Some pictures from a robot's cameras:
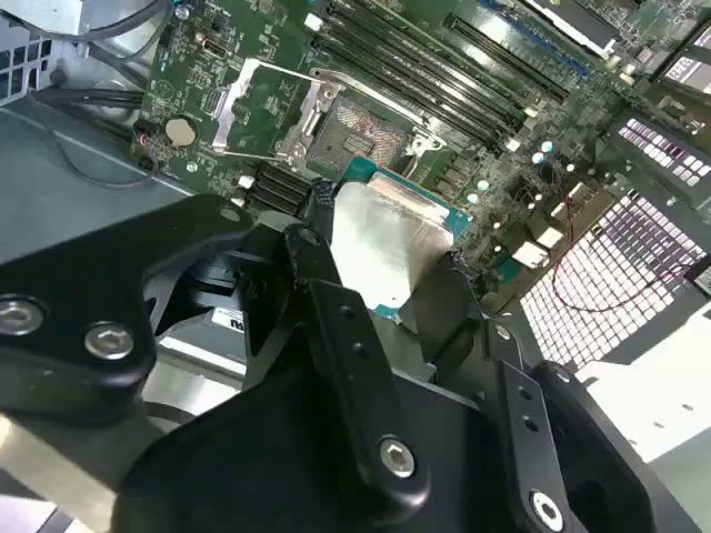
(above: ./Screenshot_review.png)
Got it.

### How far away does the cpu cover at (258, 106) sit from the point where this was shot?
roughly 297 millimeters

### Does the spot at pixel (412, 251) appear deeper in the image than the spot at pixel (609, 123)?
no

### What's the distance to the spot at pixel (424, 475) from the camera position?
roughly 62 millimeters

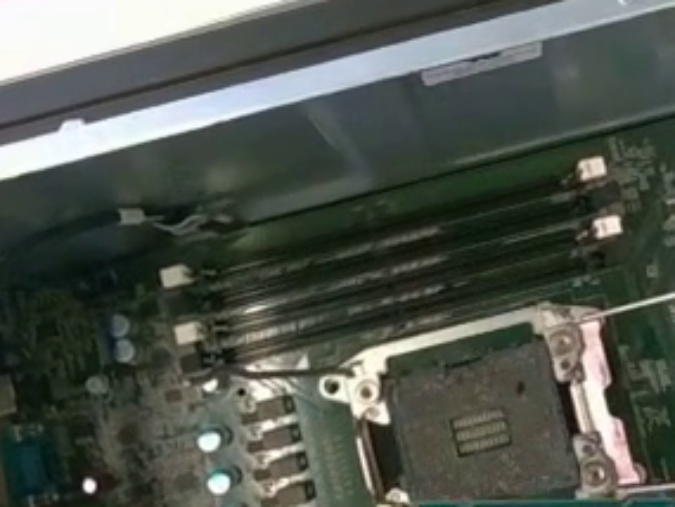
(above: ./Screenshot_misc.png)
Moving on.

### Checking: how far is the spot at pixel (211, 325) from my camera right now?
roughly 334 millimeters

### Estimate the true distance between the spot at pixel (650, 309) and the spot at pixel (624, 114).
roughly 68 millimeters

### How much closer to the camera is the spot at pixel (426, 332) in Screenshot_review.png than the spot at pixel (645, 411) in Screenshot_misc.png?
179 millimeters

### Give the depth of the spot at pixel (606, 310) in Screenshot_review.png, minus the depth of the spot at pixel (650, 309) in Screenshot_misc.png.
-55 millimeters

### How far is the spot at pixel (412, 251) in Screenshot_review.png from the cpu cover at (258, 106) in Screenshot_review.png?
roughly 199 millimeters

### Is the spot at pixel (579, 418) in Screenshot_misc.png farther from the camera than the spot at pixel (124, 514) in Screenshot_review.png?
yes

